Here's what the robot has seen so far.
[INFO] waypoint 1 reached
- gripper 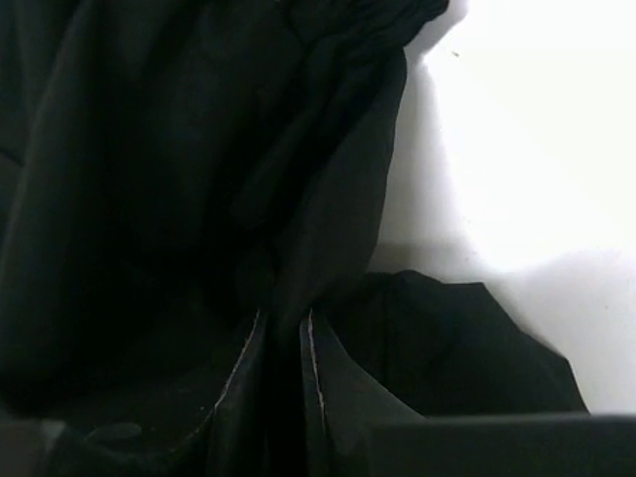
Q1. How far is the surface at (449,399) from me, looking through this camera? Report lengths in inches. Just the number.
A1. 7.7

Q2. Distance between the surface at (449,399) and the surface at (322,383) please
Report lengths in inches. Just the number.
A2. 4.6

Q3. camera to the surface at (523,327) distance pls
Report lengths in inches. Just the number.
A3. 8.0

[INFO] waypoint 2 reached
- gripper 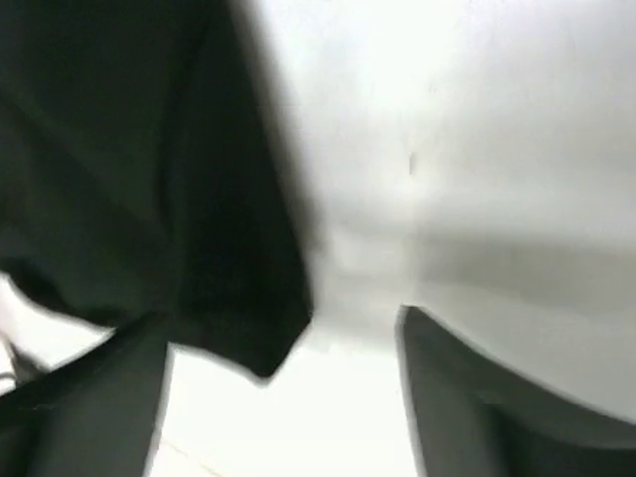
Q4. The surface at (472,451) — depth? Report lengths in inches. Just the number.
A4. 3.5

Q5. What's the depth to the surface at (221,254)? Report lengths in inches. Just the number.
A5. 6.9

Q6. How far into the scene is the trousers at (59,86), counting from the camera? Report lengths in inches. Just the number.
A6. 6.7

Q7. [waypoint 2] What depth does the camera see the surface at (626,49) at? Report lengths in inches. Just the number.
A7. 4.3

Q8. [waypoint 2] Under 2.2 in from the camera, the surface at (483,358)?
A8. No

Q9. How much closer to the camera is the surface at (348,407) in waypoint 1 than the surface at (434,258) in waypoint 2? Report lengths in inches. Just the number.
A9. 3.0

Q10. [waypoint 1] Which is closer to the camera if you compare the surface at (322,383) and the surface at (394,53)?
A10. surface at (322,383)

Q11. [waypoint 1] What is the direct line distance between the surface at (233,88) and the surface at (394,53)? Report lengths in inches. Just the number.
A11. 2.1

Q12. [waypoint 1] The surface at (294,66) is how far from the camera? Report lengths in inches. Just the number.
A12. 6.9

